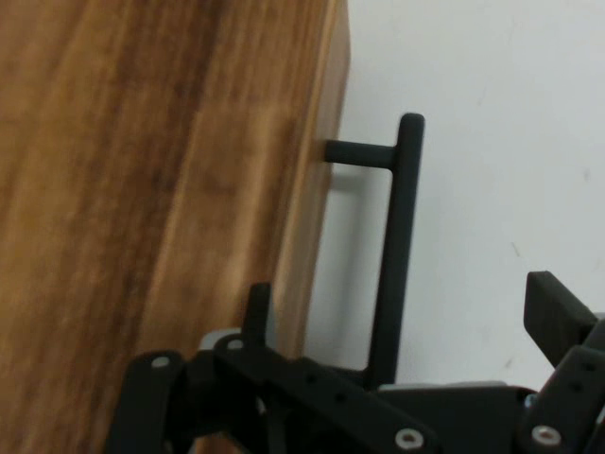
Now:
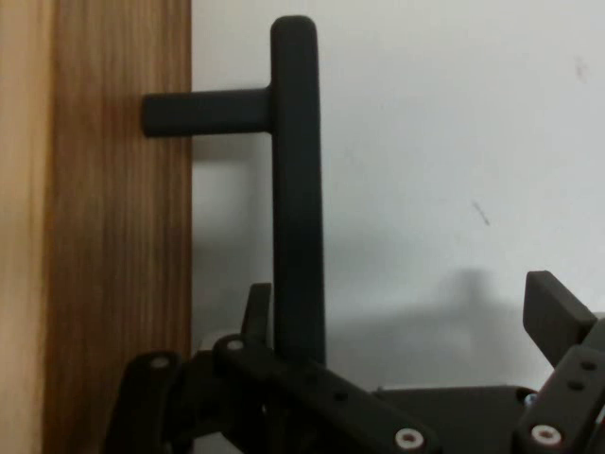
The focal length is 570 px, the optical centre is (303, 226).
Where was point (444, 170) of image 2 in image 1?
[496, 220]
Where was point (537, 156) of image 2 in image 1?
[554, 221]
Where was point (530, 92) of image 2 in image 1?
[555, 183]
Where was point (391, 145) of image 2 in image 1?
[465, 200]
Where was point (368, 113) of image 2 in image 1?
[453, 180]
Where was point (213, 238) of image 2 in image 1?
[346, 237]
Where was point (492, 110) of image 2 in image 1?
[530, 190]
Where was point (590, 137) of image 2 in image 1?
[588, 215]
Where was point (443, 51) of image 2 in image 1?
[504, 152]
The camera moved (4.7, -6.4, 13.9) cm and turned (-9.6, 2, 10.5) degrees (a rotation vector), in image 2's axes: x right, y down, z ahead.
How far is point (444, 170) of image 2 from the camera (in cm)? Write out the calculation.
In image 1: (496, 220)
Lens distortion: small
Without the rotation = (496, 220) rotated by (9.6, -2, -10.5) degrees = (465, 91)
Shift in y = 91 − 170 = -79 px
Pixels from centre = 91 − 226 = -135 px
Depth = (focal length × move down − pixels from centre × move ahead) / shift = (570 × (-6.4) − (-135) × 13.9) / (-79) = (-3648 − (-1876.5)) / (-79) = -1771.5 / (-79) = 22.4 cm
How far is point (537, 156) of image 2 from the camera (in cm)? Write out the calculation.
In image 1: (554, 221)
Lens distortion: small
Without the rotation = (554, 221) rotated by (9.6, -2, -10.5) degrees = (522, 81)
Shift in y = 81 − 156 = -75 px
Pixels from centre = 81 − 226 = -145 px
Depth = (focal length × move down − pixels from centre × move ahead) / shift = (570 × (-6.4) − (-145) × 13.9) / (-75) = (-3648 − (-2015.5)) / (-75) = -1632.5 / (-75) = 21.8 cm
